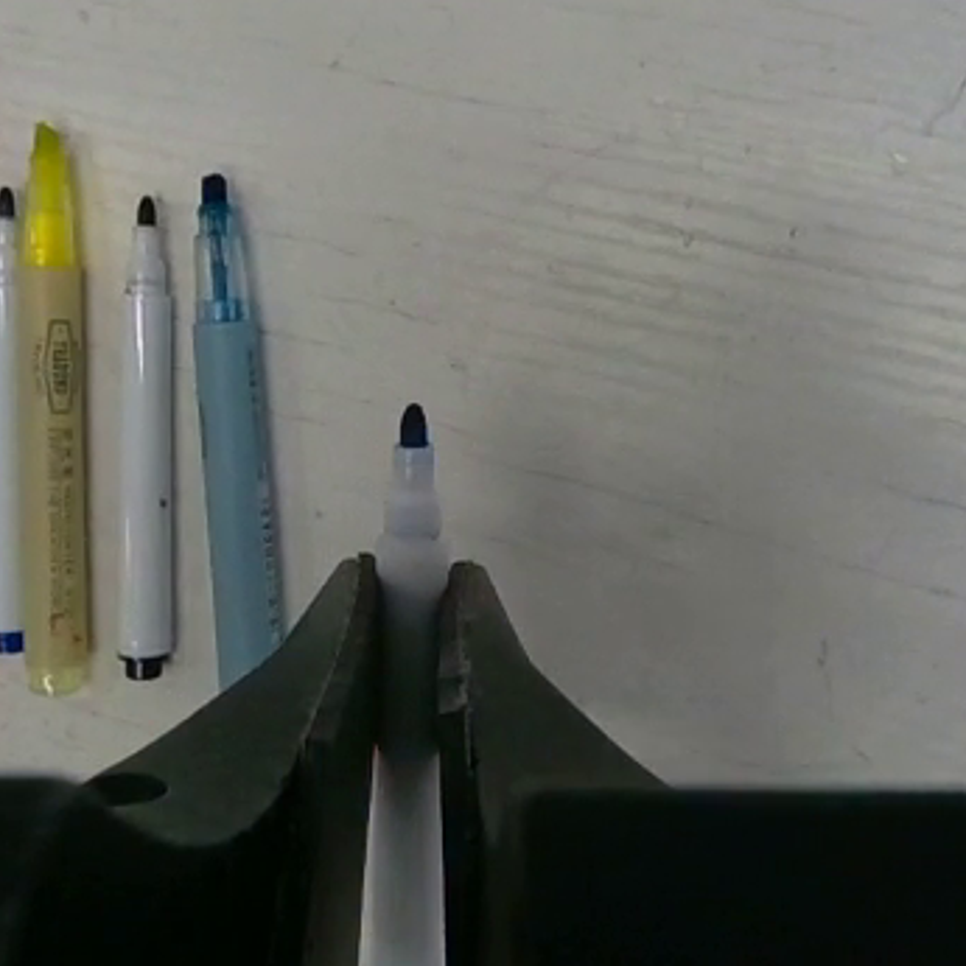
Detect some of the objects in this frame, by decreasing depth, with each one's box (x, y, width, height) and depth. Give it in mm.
yellow highlighter: [20, 123, 70, 574], 198 mm
blue highlighter: [193, 174, 90, 515], 193 mm

